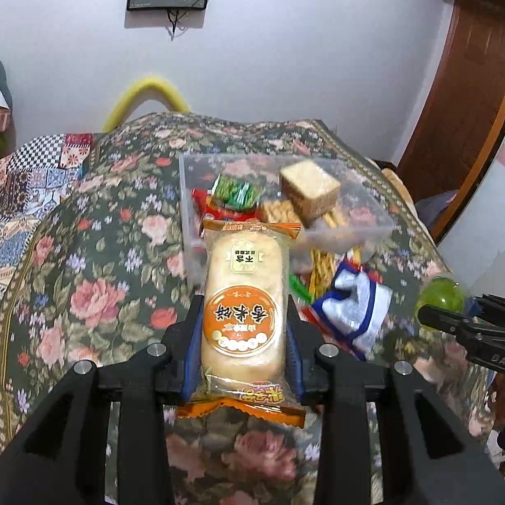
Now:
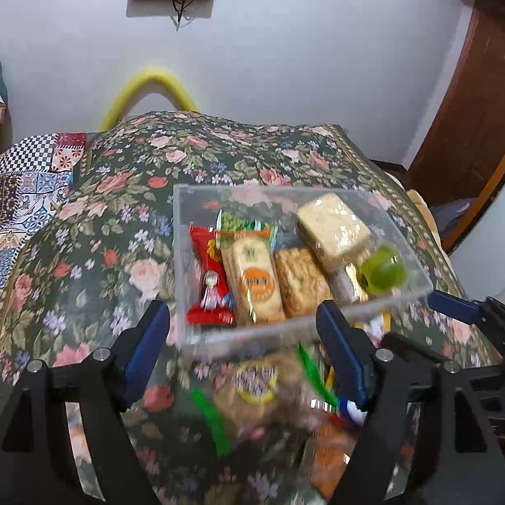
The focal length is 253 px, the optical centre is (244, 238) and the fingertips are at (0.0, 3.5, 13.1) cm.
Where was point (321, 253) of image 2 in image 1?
[300, 197]
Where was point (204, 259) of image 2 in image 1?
[203, 210]
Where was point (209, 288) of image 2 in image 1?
[207, 222]
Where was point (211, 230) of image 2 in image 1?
[208, 192]
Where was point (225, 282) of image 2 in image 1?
[220, 217]
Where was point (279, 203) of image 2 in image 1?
[264, 175]
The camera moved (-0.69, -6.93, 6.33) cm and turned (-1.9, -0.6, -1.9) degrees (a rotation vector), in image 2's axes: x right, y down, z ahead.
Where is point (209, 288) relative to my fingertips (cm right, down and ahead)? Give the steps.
Match in image 1: (207, 222)
Lens distortion: small
Without the rotation = (207, 222) rotated by (1.9, 0.6, 1.9) degrees = (210, 212)
Disparity in y = 212 - 288 = -76 px
Pixels from centre = 212 - 238 = -26 px
Depth = (focal length · move down - pixels from centre · move ahead) / disparity = (253 · (-6.93) - (-26) · 6.33) / (-76) = (-1753.29 - (-164.58)) / (-76) = -1588.71 / (-76) = 20.9 cm
Right of the camera ≈ -3.0 cm
Down from the camera ≈ 4.2 cm
From the fingertips = (right, down, depth) - fingertips = (-3.0, 4.2, 20.9) - (0.0, 3.5, 13.1) = (-3.0, 0.7, 7.8) cm
Would closing now pinch that exact spot? no
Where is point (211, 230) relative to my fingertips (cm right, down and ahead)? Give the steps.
Match in image 1: (208, 192)
Lens distortion: small
Without the rotation = (208, 192) rotated by (1.9, 0.6, 1.9) degrees = (212, 182)
Disparity in y = 182 - 230 = -48 px
Pixels from centre = 182 - 238 = -56 px
Depth = (focal length · move down - pixels from centre · move ahead) / disparity = (253 · (-6.93) - (-56) · 6.33) / (-48) = (-1753.29 - (-354.48)) / (-48) = -1398.81 / (-48) = 29.1 cm
Right of the camera = (x - centre x) · depth / focal length = (211 - 244) · 29.1 / 253 = -3.8 cm
Down from the camera = (y - centre y) · depth / focal length = (230 - 238) · 29.1 / 253 = -0.9 cm
From the fingertips = (right, down, depth) - fingertips = (-3.8, -0.9, 29.1) - (0.0, 3.5, 13.1) = (-3.8, -4.4, 16.0) cm
Would closing now pinch that exact spot? no
